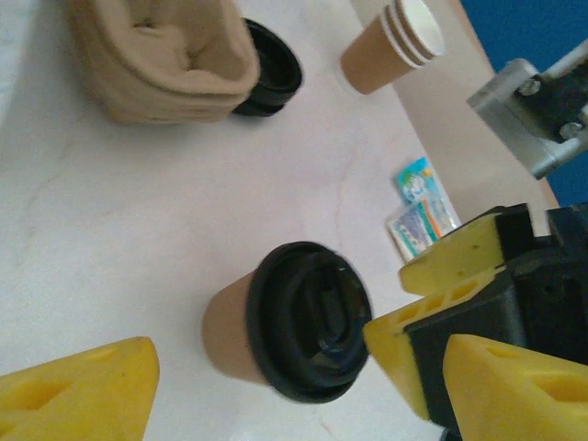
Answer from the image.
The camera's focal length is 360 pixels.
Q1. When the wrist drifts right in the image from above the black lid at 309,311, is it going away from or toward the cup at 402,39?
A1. toward

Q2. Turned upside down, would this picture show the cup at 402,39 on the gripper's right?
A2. no

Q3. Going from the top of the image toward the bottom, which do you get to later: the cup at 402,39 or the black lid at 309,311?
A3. the black lid

